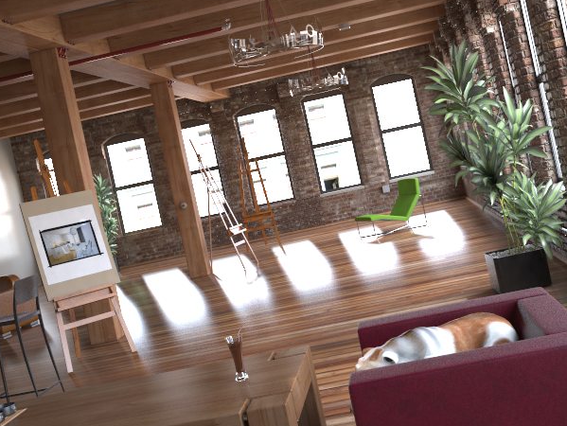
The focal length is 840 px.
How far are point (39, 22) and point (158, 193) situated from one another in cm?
1025

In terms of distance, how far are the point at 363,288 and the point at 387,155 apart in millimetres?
9283

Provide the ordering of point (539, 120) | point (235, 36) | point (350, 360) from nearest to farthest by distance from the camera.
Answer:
point (350, 360) → point (235, 36) → point (539, 120)

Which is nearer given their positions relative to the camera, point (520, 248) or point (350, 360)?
point (350, 360)

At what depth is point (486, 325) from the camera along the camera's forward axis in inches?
134

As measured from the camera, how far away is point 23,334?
35.7ft

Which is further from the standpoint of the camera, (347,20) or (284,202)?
(284,202)

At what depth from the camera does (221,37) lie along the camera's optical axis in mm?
11353

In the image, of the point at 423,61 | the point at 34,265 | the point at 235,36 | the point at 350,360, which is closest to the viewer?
the point at 350,360

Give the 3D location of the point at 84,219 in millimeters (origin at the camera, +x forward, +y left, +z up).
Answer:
(8055, 1888, -54)

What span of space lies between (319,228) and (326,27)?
6.91 metres

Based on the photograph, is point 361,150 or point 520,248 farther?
point 361,150

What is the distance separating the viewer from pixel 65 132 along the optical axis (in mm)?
8684

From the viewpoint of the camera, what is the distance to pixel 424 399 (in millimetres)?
2860

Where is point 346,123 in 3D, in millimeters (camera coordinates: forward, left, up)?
(17675, -1346, 1899)

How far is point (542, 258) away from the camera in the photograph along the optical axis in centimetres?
670

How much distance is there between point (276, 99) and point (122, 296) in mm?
6457

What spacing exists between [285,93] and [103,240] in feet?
32.4

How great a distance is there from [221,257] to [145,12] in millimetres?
7892

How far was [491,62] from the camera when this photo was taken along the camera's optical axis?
376 inches

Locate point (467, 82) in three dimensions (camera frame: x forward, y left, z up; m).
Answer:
(6.47, -1.44, 1.02)

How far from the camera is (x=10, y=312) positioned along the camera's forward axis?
36.8ft

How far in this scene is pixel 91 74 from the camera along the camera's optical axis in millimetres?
10818
